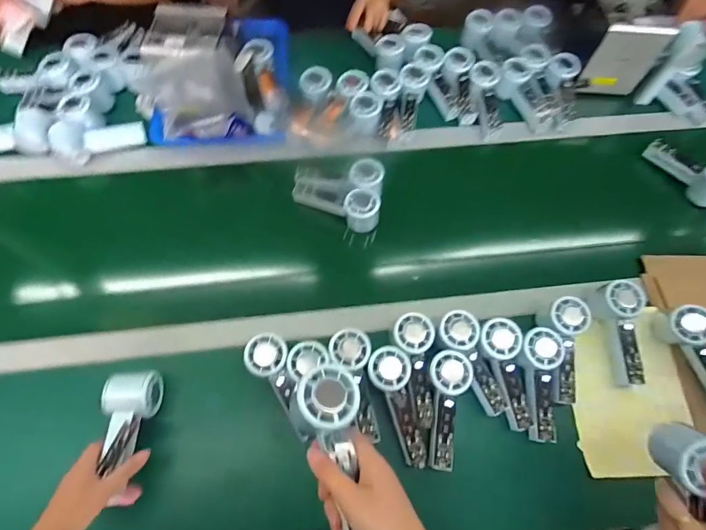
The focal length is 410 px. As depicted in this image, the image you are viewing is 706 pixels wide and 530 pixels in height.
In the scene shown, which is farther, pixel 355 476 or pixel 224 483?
pixel 224 483

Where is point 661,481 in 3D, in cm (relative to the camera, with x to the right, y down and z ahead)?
(33.4, 23.4, 45.7)

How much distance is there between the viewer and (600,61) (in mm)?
766

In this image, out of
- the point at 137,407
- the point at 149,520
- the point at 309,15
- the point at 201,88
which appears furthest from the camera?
the point at 309,15

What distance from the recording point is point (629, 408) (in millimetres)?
597

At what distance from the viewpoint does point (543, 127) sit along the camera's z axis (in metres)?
0.777

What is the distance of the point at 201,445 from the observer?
644 mm

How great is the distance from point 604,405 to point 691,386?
5.09 inches

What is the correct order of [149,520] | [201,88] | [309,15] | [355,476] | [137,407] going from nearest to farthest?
[355,476]
[137,407]
[149,520]
[201,88]
[309,15]

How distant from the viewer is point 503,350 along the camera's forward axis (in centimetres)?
57.9

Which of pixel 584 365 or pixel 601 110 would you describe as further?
pixel 601 110

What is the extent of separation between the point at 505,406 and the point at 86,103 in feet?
2.743

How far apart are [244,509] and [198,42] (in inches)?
28.93

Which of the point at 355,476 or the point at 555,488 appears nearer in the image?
the point at 355,476

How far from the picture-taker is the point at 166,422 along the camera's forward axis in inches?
24.90

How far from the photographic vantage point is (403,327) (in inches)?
22.85

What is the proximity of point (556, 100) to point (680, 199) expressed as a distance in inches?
11.52

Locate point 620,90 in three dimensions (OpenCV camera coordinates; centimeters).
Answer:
(53.0, -34.6, 82.3)

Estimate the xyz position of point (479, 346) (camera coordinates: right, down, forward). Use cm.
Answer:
(17.9, 11.6, 58.9)

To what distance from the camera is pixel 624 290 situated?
2.006 feet

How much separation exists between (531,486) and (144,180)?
3.361 feet

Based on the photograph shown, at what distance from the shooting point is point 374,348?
1.866 ft

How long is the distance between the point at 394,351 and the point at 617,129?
696 mm
